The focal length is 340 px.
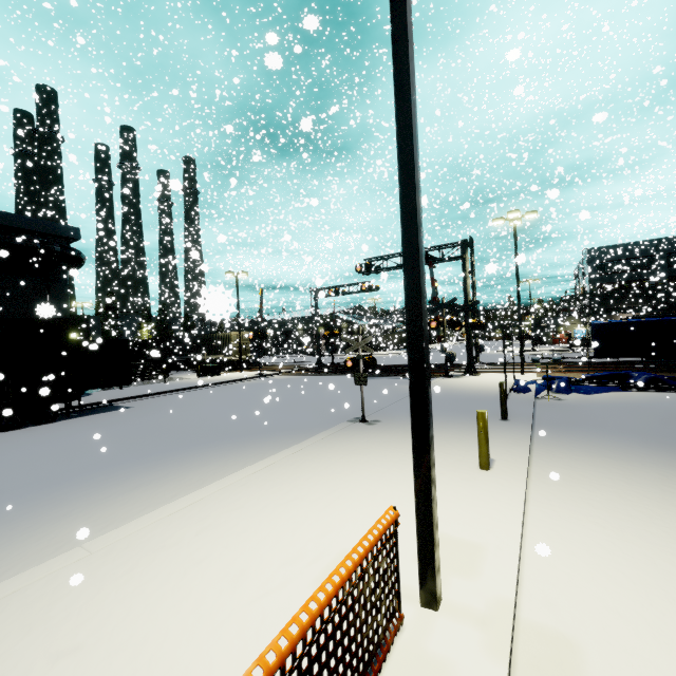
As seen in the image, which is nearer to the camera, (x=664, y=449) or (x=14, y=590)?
(x=14, y=590)

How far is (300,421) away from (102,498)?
6.69m

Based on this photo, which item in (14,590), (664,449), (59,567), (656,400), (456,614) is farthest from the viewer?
(656,400)

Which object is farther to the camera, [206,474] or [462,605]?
[206,474]

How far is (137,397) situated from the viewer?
804 inches

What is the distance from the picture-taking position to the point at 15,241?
18.3m

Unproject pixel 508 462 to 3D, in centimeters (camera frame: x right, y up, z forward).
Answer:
(359, -261, 711)

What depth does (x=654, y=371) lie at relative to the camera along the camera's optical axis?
61.2 feet

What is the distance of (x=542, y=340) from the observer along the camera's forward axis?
6172cm

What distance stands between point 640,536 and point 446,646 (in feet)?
11.8

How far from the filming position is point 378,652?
293 cm

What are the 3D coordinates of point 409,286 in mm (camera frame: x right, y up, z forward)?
(717, 515, 3400)

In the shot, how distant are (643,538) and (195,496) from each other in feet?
22.5

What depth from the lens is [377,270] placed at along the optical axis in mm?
26297

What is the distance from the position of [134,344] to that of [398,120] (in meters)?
50.1

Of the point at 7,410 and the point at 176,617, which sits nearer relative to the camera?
the point at 176,617

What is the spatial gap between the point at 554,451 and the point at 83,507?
10152mm

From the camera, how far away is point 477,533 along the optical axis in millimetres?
4598

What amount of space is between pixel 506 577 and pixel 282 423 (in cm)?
977

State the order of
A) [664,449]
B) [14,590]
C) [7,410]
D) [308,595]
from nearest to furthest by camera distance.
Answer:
[308,595]
[14,590]
[7,410]
[664,449]

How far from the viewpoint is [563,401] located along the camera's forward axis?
13.4 m

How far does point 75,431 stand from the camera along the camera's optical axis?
1298 centimetres

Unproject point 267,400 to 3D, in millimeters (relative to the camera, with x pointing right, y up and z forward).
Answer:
(-2005, -1794, 9648)
